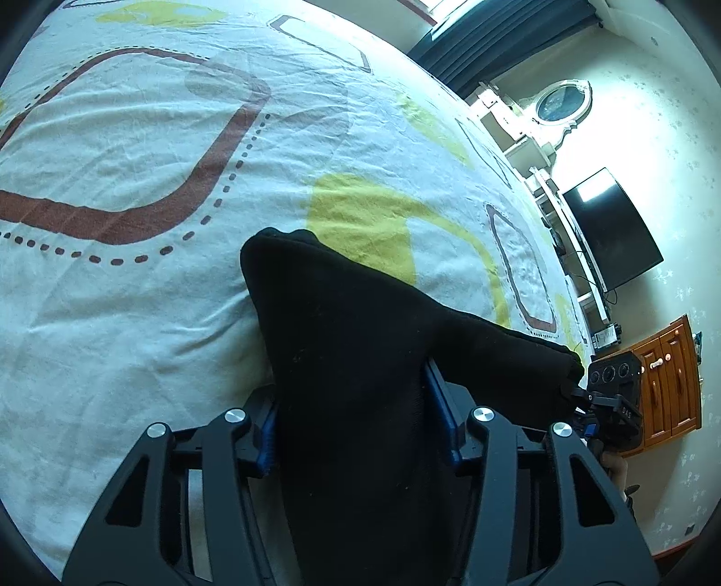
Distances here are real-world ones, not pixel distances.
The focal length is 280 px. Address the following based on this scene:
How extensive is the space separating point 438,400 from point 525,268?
1.430 feet

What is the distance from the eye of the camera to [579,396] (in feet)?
0.604

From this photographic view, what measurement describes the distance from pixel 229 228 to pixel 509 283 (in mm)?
348

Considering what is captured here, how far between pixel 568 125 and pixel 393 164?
2.707m

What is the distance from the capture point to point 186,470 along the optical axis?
5.7 centimetres

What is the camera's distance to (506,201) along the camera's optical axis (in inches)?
22.43

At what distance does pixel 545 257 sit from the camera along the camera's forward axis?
24.23 inches

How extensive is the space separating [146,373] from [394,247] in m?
0.177

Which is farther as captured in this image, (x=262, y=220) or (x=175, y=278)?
(x=262, y=220)

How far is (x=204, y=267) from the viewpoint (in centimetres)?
10.3

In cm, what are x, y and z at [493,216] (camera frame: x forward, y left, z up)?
(42.6, -22.8, 13.1)

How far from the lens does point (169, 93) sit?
0.412 feet

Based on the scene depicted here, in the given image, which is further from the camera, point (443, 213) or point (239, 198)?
point (443, 213)

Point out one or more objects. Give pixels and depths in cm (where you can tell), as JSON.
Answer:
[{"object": "black pants", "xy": [352, 360], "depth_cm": 9.8}, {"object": "bed sheet", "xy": [134, 315], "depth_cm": 7.8}, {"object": "dark television", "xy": [613, 230]}, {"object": "wooden cabinet", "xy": [666, 383]}]

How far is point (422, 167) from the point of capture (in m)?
0.324

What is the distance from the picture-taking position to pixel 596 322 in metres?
1.288

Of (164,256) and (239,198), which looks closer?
(164,256)

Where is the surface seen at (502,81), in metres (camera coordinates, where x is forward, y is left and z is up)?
(2.058, -1.543, 2.282)
